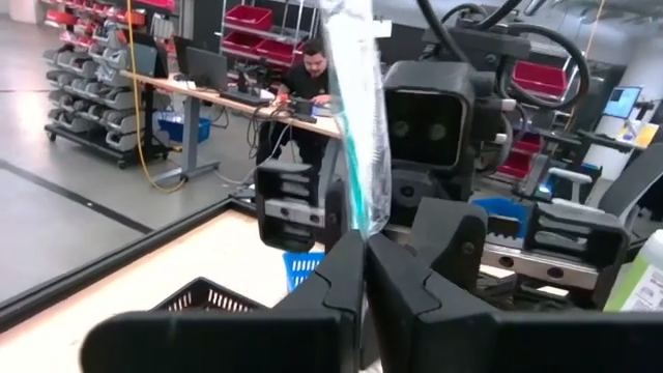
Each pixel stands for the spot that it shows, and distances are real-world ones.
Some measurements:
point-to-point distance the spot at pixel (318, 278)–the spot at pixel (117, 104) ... 3.05 metres
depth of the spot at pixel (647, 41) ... 3.61 metres
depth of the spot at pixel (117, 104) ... 2.55 metres
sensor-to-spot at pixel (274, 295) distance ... 0.47 metres
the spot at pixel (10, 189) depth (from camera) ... 2.10 metres
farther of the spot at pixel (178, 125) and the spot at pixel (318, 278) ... the spot at pixel (178, 125)
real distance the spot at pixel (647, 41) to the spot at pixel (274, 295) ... 5.01 metres
